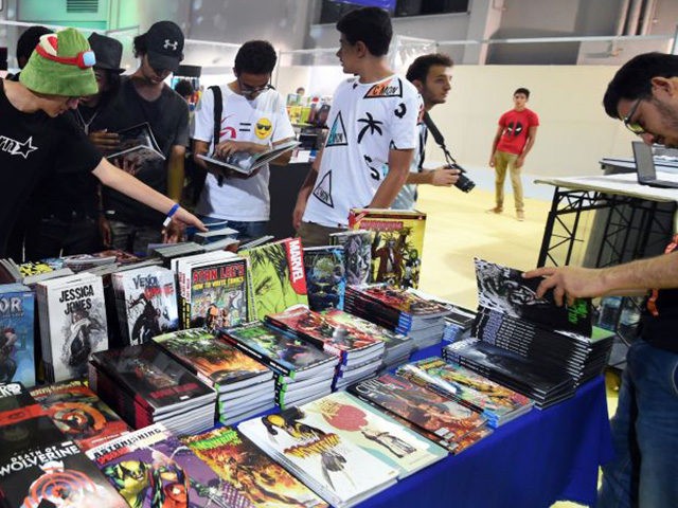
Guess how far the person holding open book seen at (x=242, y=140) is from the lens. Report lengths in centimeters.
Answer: I'd say 375.8 centimeters.
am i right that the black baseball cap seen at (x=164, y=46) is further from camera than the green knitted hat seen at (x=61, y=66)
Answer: yes
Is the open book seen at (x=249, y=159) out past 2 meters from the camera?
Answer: yes
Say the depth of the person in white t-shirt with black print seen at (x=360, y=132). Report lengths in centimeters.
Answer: Depth: 342.3 centimeters.
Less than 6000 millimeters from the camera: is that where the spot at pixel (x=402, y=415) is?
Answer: yes
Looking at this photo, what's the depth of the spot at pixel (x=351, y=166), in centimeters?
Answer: Maybe 346.7 centimeters.
